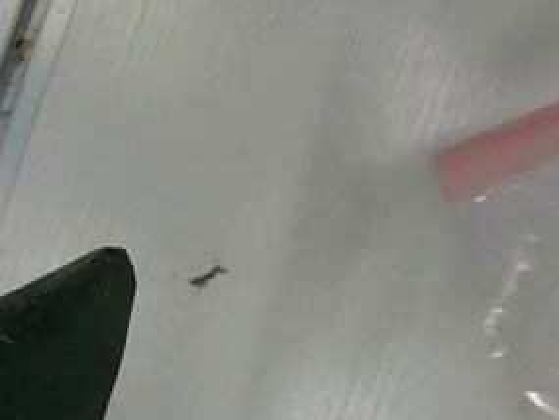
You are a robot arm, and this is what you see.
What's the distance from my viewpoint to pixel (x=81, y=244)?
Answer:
Somewhere near 27.2 centimeters.
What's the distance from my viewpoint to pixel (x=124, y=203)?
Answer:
Somewhere near 27.1 centimeters.
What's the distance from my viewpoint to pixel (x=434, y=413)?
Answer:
Somewhere near 27.0 centimeters.
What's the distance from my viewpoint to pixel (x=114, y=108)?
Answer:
Somewhere near 26.9 centimeters.
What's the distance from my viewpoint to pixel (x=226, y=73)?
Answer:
Somewhere near 26.7 centimeters.
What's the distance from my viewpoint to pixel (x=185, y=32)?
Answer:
Somewhere near 26.7 centimeters.
